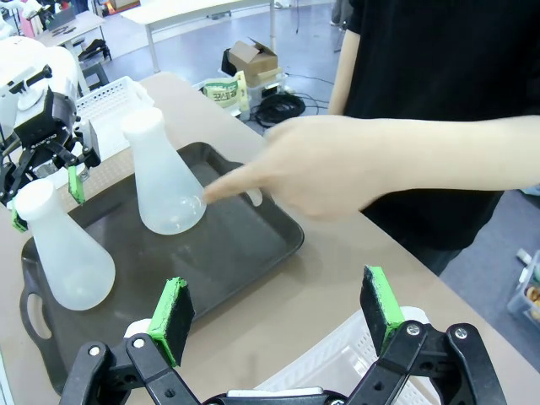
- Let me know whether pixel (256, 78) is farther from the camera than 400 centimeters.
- No.
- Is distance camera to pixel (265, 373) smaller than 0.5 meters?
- Yes.
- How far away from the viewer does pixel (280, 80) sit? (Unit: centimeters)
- The camera is 219.1 centimeters from pixel (280, 80).
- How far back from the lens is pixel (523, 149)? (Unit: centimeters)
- Its depth is about 20.8 centimeters.
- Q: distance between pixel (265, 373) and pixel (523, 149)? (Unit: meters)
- Close to 0.352 meters.
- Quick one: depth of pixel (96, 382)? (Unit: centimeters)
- 7.5 centimeters from the camera.
